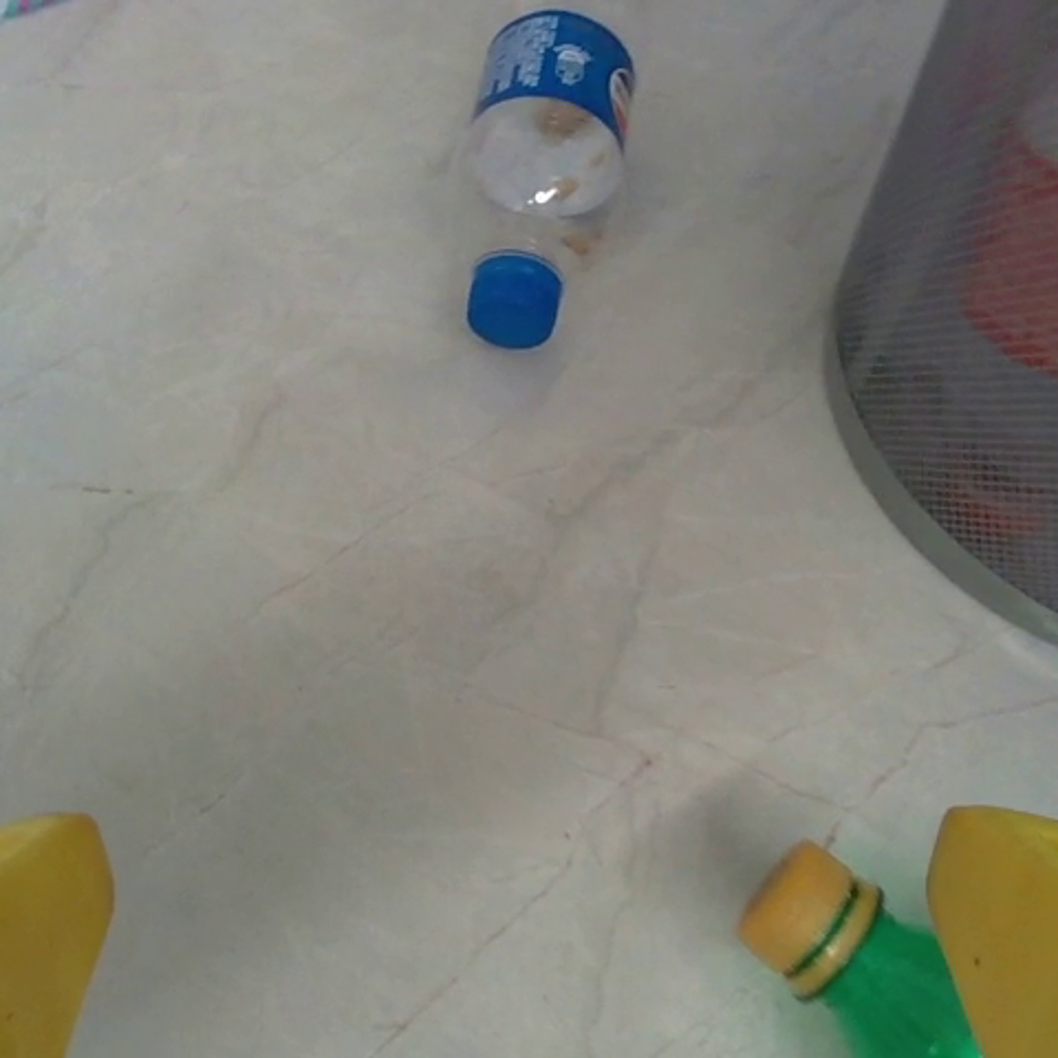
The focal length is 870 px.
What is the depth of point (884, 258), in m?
0.242
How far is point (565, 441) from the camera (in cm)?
29.5
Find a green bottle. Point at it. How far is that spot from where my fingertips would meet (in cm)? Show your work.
Where the fingertips would meet: at (517, 859), depth ≈ 9.3 cm
Green bottle: at (818, 926), depth ≈ 19.2 cm
Forward = object depth − fingertip depth = 19.2 − 9.3 = 9.9 cm
Right of the fingertips ≈ 6.8 cm
Down from the fingertips ≈ 5.3 cm
Straight-line distance = √(forward² + right² + down²) = √(9.9² + 6.8² + 5.3²) = 13.1 cm
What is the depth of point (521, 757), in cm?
25.1
